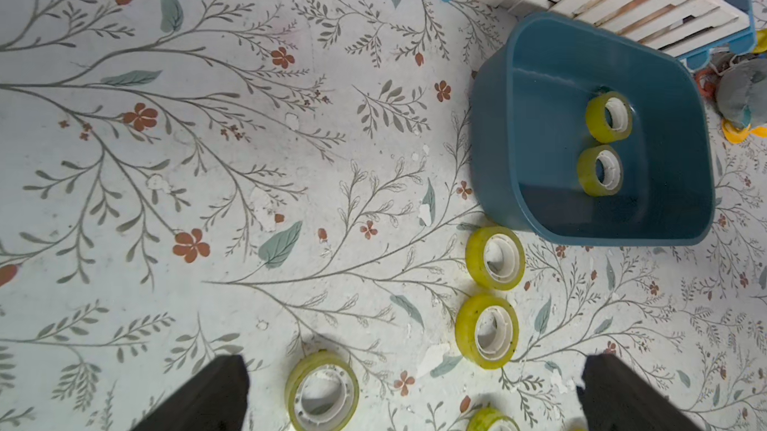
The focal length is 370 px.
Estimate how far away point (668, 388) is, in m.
0.391
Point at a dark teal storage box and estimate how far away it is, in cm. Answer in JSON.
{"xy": [560, 58], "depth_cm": 35.1}
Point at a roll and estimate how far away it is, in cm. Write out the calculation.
Position in the image: (323, 382)
Endpoints: (290, 373), (349, 420)
Apparent span = sqrt((349 - 290)^2 + (420 - 373)^2) = 75 px
True span ≈ 4.7 cm
Depth = focal length * true span / apparent span = 370 * 4.7 / 75 = 23.2 cm
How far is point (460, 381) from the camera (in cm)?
28.8
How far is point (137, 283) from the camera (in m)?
0.207
